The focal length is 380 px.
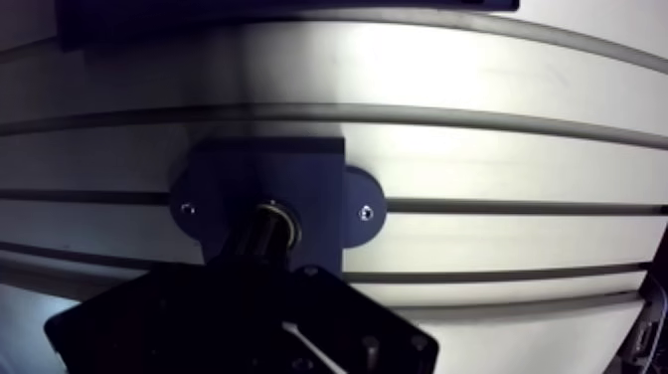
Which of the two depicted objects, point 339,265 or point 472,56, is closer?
point 472,56

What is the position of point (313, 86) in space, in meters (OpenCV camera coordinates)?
(-0.008, -0.053, 0.177)

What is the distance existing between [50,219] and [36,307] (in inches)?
3.92

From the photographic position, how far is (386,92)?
17.7 cm

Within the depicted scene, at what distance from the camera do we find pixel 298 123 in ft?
0.612

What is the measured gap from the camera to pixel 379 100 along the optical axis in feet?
0.589

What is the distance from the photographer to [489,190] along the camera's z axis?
0.651ft

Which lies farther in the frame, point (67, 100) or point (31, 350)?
point (31, 350)

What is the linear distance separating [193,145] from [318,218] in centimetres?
7.8

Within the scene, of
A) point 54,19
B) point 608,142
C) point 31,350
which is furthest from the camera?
point 31,350

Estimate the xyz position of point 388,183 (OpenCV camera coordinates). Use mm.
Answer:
(30, -7, 199)

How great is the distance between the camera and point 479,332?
23.3 centimetres

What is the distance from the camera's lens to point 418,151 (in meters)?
0.191

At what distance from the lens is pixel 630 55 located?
161mm

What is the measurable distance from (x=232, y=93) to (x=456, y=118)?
11.4 cm

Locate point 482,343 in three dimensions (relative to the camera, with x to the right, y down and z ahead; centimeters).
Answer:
(10.7, 10.3, 23.8)

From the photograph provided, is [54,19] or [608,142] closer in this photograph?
[54,19]

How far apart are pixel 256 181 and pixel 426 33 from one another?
4.19 inches

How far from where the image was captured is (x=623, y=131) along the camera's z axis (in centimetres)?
18.2

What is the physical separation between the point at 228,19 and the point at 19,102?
15.7 centimetres

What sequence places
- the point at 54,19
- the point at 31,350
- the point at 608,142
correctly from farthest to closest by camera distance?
the point at 31,350 → the point at 608,142 → the point at 54,19

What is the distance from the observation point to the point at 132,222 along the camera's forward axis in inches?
8.52

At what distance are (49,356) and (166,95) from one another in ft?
0.999
